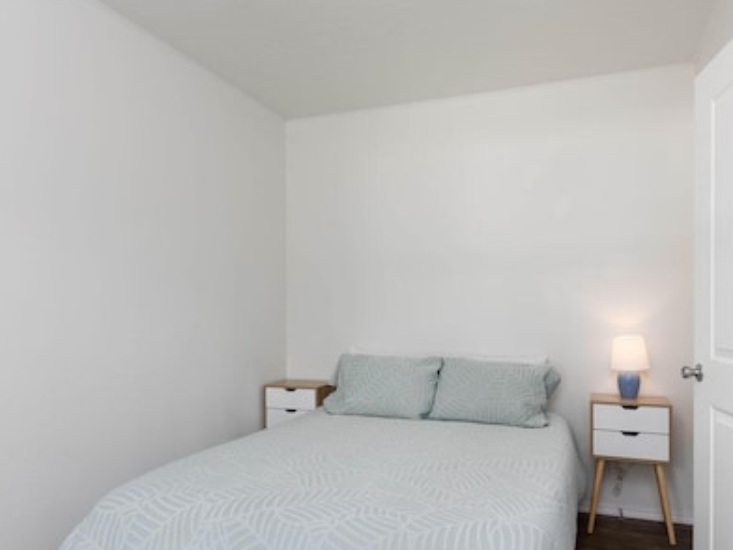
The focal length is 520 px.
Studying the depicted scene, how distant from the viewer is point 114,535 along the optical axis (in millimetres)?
1614

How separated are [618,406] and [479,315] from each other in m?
0.98

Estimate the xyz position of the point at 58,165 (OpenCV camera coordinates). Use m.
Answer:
(-1.27, -0.45, 2.28)

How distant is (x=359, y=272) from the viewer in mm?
3614

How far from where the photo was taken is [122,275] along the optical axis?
2531mm

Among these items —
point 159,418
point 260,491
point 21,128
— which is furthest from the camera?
point 159,418

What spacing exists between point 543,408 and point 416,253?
1294 mm

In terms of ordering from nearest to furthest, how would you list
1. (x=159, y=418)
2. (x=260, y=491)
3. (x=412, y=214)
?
1. (x=260, y=491)
2. (x=159, y=418)
3. (x=412, y=214)

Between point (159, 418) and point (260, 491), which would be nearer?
point (260, 491)

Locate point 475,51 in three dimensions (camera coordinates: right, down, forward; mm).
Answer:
(595, -1189, 2817)

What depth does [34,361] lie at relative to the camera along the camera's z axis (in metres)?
2.11

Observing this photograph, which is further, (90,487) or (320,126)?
(320,126)

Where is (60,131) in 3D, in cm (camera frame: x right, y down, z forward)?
(-127, -59, 229)

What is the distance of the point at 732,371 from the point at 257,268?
2728 millimetres

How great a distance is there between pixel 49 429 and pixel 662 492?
291 cm

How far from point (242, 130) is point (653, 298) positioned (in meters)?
2.72

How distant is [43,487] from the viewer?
2.10 metres

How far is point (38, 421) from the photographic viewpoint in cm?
210

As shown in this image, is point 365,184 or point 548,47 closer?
point 548,47

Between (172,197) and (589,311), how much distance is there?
2432 millimetres

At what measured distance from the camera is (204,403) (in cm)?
297

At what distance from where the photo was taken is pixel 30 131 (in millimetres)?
2171

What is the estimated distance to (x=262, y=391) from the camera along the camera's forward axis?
3491 mm
